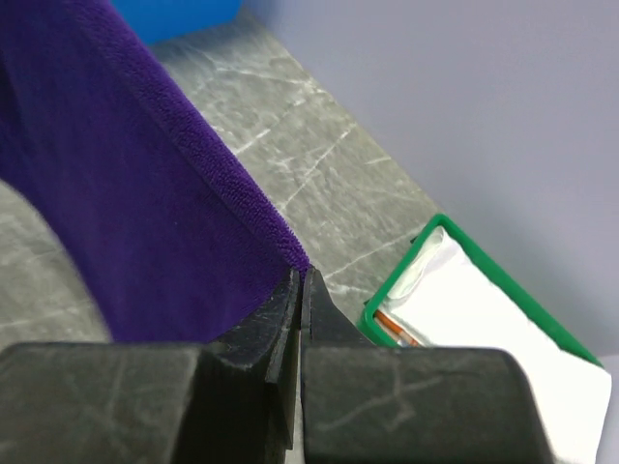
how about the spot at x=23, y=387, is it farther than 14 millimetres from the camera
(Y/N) Y
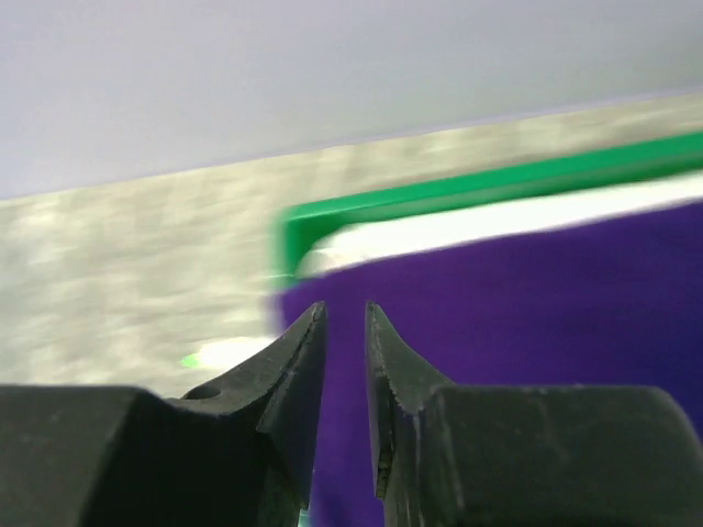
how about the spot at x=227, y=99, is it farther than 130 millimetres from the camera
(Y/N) Y
